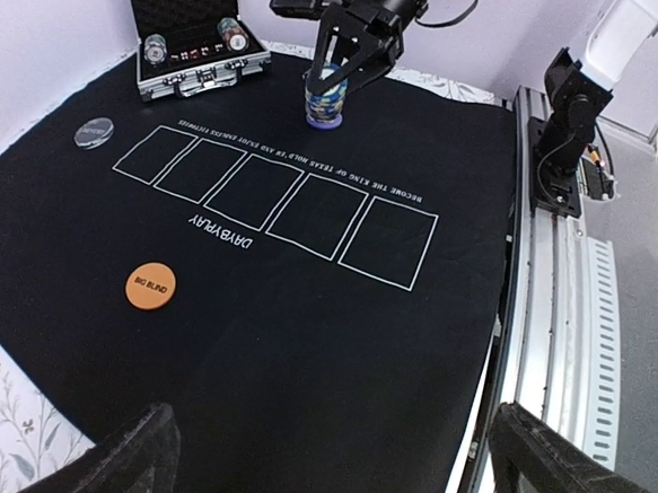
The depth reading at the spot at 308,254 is 0.354 metres.
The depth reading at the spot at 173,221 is 0.372 metres.
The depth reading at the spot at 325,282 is 0.337 metres.
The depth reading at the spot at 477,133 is 0.482 metres.
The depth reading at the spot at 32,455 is 0.222 metres.
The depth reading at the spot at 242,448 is 0.249 metres.
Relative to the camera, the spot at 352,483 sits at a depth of 0.235 metres.
